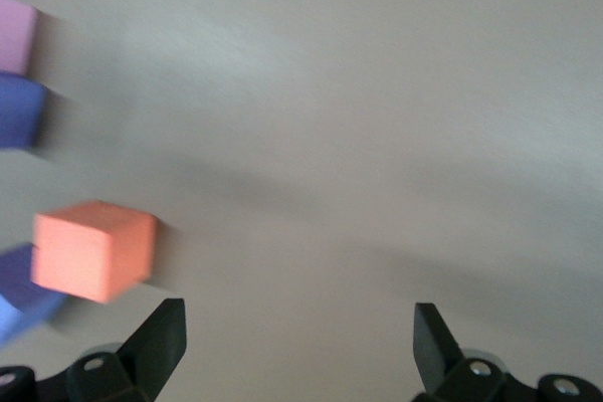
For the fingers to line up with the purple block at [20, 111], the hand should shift 258 mm to the left.
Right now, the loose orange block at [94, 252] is 217 mm from the gripper tips.
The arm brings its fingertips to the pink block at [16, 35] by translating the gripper 258 mm to the left, 168 mm up and 187 mm forward.
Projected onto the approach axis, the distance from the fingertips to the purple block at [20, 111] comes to 185 mm.
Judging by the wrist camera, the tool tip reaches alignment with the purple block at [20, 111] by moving up.
